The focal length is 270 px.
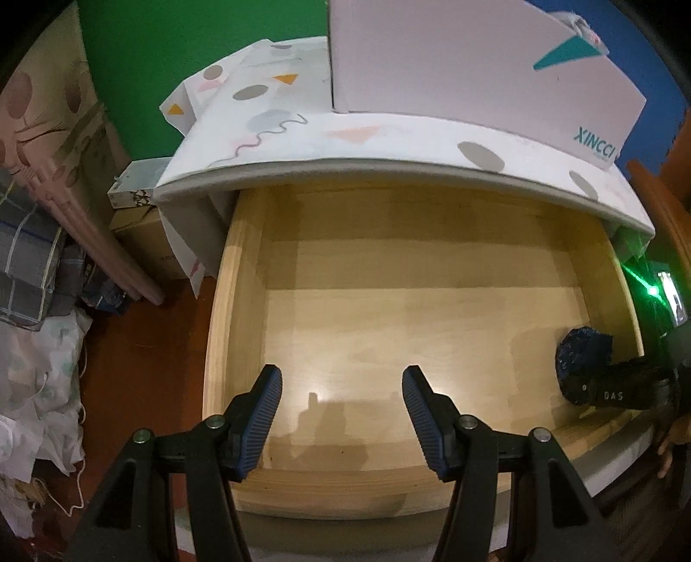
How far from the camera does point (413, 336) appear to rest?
225 mm

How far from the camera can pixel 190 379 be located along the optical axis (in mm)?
500

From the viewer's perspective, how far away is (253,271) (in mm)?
205

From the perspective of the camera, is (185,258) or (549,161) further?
(185,258)

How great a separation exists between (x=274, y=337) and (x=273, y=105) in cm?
19.0

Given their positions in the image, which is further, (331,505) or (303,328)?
(303,328)

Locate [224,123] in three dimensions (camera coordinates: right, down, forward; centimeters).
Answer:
(-8.3, -12.2, 14.5)

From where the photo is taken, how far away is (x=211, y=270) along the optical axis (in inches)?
8.36

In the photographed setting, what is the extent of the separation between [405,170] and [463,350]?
16.7 cm

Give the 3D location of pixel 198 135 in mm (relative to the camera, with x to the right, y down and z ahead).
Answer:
(-100, -114, 141)

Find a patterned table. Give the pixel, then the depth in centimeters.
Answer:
[389, 138], 13.0 centimeters

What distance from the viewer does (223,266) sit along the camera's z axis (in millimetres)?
172

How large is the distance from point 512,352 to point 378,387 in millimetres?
138

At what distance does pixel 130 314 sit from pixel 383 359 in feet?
2.316

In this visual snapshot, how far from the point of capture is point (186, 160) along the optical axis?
12.9 centimetres

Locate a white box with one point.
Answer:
(474,65)

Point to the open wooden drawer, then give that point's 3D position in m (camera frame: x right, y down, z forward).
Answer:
[234, 311], at (-0.071, 0.009, 0.165)

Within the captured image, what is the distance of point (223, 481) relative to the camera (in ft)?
0.170

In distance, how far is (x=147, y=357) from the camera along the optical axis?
20.36 inches

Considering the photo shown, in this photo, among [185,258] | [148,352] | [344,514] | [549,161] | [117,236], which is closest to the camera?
[344,514]
